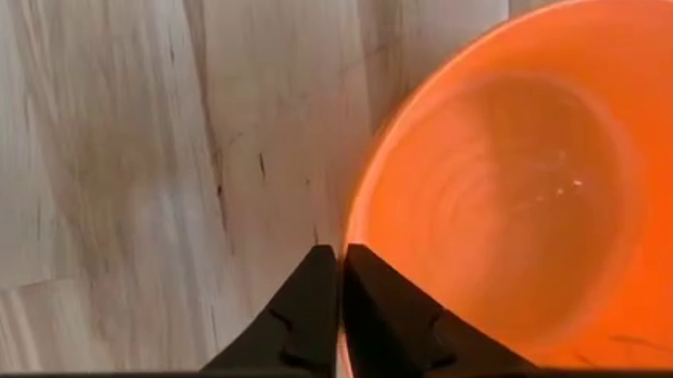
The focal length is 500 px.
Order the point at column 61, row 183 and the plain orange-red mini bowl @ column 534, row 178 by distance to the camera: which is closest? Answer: point at column 61, row 183
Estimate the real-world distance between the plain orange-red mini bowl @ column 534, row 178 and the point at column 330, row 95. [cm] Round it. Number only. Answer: 7
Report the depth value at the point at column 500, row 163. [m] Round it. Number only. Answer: 0.15
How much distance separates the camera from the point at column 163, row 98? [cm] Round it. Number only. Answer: 13
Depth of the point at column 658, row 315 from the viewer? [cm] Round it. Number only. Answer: 15
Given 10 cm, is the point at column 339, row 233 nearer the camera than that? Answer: No
